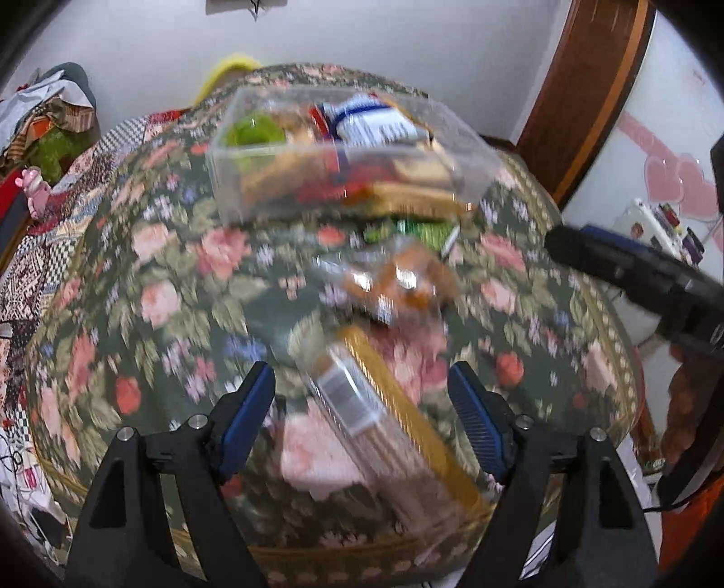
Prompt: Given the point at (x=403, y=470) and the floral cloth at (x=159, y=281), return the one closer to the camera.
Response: The point at (x=403, y=470) is closer.

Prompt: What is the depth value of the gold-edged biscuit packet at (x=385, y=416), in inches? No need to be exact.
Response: Close to 4 in.

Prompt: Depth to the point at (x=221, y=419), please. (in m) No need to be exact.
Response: 0.07 m from the camera.

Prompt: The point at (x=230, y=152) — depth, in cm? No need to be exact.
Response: Its depth is about 15 cm.

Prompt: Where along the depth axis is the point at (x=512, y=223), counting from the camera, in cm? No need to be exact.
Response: Its depth is about 29 cm.

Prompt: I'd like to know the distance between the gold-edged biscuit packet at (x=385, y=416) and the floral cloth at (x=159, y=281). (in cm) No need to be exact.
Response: Somewhere around 18 cm.

